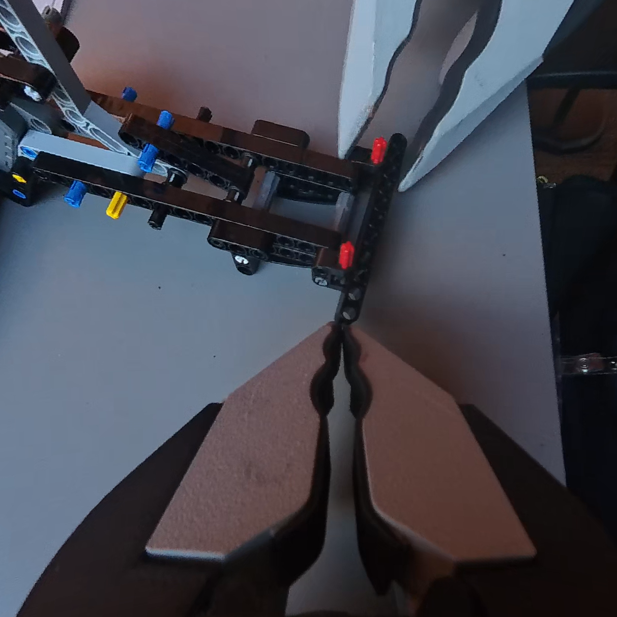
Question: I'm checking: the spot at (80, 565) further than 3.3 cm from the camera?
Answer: Yes

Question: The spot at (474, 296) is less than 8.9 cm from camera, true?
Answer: No

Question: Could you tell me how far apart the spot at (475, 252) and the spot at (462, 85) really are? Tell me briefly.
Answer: ~6.0 cm

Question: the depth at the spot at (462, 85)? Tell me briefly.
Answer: 15.5 cm, roughly.

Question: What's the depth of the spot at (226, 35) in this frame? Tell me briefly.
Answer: Around 23.9 cm.

